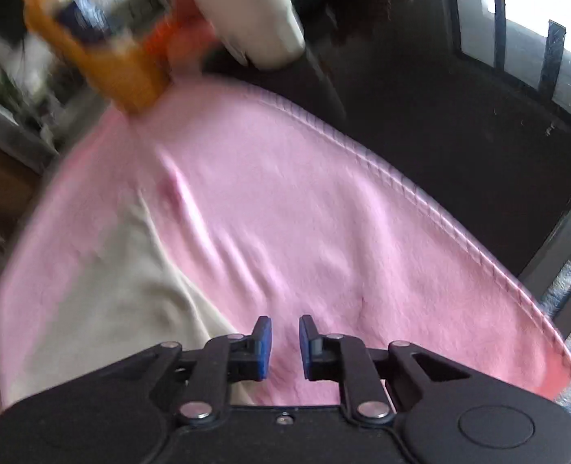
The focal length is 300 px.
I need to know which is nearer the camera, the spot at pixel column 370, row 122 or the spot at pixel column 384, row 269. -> Closer: the spot at pixel column 384, row 269
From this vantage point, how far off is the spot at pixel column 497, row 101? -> About 16.8 cm.
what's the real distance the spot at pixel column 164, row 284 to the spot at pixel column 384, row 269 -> I get 16.3 cm.
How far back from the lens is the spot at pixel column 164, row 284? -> Roughly 22.1 cm from the viewpoint.
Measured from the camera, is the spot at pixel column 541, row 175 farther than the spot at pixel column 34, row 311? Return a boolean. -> false
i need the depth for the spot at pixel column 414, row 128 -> I'd say 18.9 cm.
